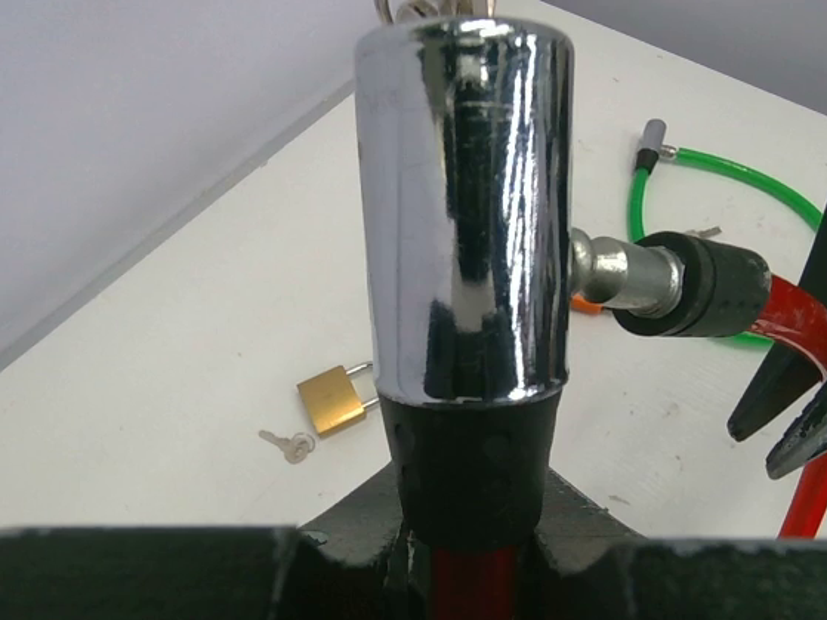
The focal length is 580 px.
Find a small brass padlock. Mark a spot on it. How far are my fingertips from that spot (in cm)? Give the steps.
Where the fingertips would meet: at (474, 431), depth ~ 14.9 cm
Small brass padlock: at (333, 403), depth ~ 44.4 cm
Ahead = object depth - fingertip depth = 44.4 - 14.9 = 29.5 cm
Right of the fingertips ~ -10.8 cm
Down from the fingertips ~ 1.4 cm
Straight-line distance = sqrt(ahead**2 + right**2 + down**2) = sqrt(29.5**2 + (-10.8)**2 + 1.4**2) = 31.4 cm
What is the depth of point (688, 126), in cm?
60.4
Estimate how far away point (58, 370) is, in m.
0.481
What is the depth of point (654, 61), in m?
0.657
